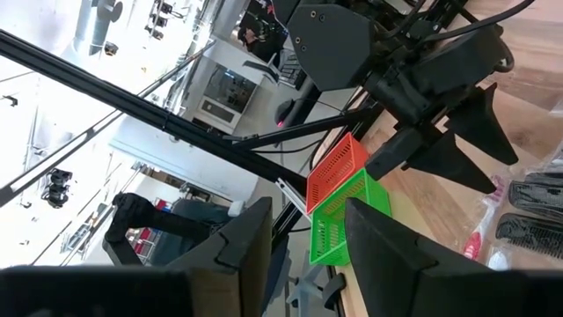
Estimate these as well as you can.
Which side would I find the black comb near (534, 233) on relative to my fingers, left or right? right
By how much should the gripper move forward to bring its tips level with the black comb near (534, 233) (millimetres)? 119 mm
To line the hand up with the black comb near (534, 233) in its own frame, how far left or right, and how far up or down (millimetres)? right 216 mm, down 95 mm
